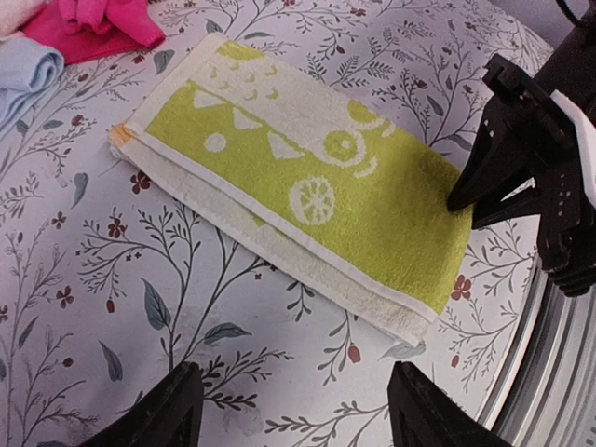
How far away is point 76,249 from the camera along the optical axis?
0.574 ft

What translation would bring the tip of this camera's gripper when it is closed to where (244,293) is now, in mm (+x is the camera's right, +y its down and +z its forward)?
(-29, -9, 84)

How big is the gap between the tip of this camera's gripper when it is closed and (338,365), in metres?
0.084

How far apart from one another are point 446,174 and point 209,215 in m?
0.164

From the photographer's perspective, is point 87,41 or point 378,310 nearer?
point 378,310

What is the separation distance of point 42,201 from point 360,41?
0.307 metres

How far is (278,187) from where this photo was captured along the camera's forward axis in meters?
0.190

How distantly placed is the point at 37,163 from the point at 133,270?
0.433 ft

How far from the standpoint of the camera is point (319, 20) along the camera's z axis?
0.275 metres

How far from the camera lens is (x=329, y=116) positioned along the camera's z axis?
21.4 cm

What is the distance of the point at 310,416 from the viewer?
156 mm

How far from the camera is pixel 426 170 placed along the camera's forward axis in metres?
0.209

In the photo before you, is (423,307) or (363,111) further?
(363,111)

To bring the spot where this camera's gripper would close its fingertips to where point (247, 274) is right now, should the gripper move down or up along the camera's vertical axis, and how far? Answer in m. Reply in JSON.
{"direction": "up", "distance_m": 0.020}

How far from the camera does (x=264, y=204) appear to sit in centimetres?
18.6

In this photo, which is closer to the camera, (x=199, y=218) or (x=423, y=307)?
(x=423, y=307)

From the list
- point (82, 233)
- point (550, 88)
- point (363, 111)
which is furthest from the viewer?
point (363, 111)

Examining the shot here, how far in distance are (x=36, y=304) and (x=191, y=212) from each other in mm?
128

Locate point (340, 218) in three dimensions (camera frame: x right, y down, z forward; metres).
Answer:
(0.027, -0.001, 0.189)

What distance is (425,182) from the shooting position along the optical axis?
20.5 centimetres

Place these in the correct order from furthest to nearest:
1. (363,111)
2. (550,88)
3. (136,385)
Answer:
(363,111) → (136,385) → (550,88)

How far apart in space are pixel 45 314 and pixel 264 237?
156 millimetres

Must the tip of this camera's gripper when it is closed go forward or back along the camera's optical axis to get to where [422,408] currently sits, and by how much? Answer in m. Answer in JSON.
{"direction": "back", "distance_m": 0.025}

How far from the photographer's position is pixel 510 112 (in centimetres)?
13.4

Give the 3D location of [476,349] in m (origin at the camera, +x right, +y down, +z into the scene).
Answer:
(0.121, 0.087, 0.177)

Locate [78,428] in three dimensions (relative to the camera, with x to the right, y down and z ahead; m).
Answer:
(-0.133, 0.129, 0.134)

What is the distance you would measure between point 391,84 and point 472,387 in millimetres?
245
